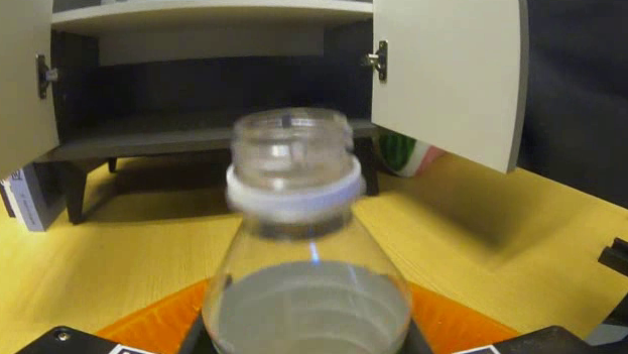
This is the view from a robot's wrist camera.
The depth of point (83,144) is 347 mm.
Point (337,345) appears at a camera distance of 88 mm.
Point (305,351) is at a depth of 87 mm.
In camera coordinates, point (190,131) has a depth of 422 mm.
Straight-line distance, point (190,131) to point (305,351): 398 mm.
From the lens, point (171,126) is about 451 mm away.
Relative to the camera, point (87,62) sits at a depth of 433 mm.
